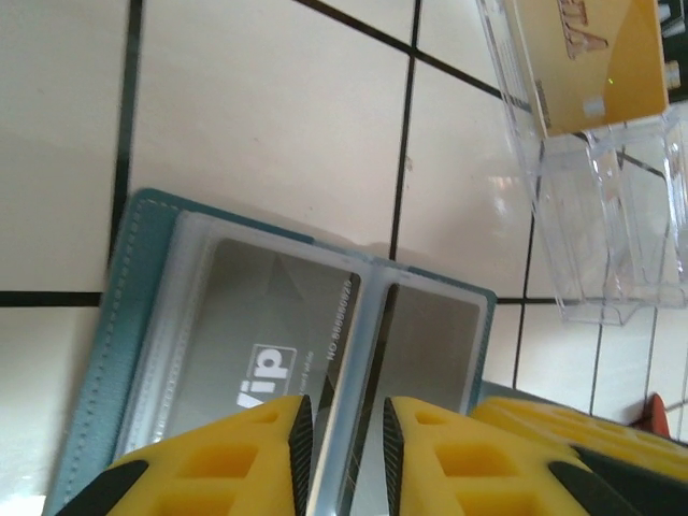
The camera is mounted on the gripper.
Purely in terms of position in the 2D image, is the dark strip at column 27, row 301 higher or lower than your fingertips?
higher
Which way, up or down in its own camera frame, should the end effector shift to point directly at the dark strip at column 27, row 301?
up
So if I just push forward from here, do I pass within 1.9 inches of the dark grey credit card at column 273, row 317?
yes
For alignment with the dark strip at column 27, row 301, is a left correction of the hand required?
yes
